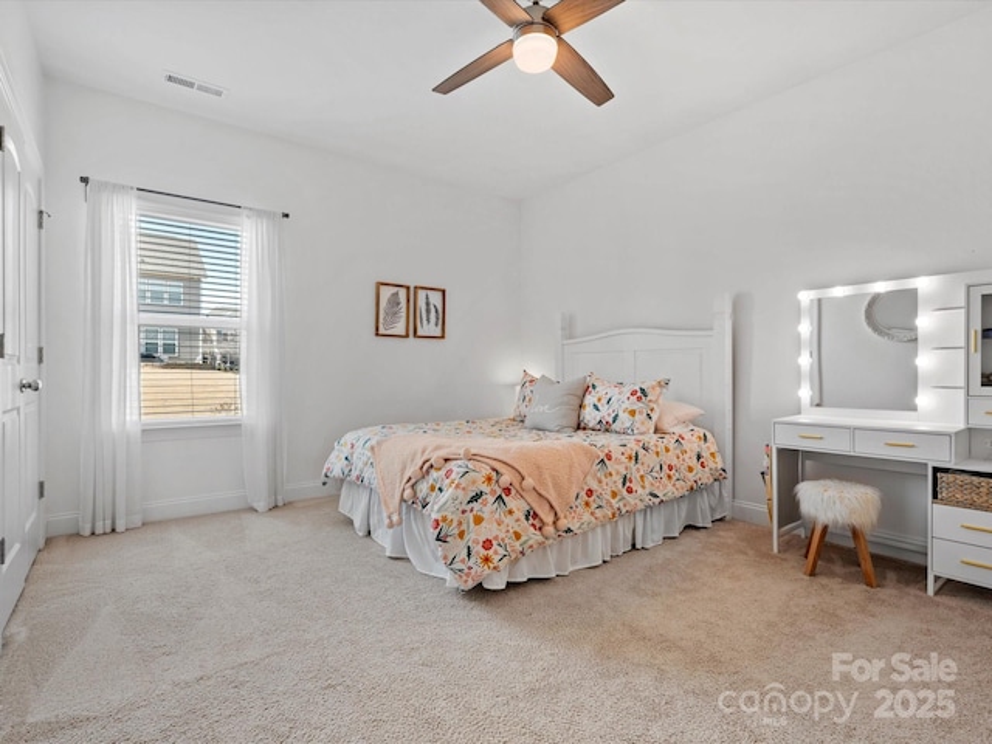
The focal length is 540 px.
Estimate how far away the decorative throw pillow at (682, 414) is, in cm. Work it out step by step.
Edges: (658, 414), (703, 414)
Actual span ≈ 30.9 cm
Span in the image = 703 − 658 = 45 px
Depth = focal length × actual span / span in the image = 540 × 30.9 / 45 = 370.8 cm
